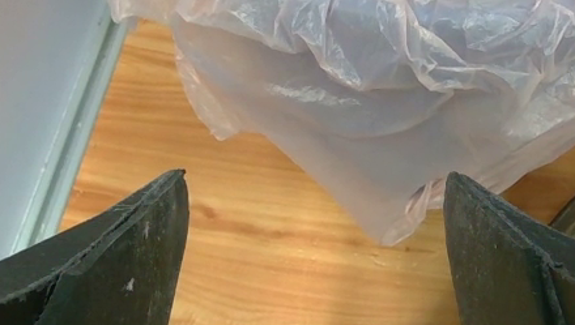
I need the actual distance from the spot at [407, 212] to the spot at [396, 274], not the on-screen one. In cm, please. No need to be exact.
A straight line from the spot at [407, 212] to the spot at [396, 274] would be 18 cm long.
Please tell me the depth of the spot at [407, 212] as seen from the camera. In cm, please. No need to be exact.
The spot at [407, 212] appears at a camera distance of 23 cm.
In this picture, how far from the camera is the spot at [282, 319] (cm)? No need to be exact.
Relative to the camera, the spot at [282, 319] sits at a depth of 40 cm.
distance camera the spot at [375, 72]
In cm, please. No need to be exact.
The camera sees the spot at [375, 72] at a depth of 15 cm.
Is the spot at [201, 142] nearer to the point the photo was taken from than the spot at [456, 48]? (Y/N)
N
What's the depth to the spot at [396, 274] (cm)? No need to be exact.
Seen from the camera, the spot at [396, 274] lies at a depth of 40 cm.
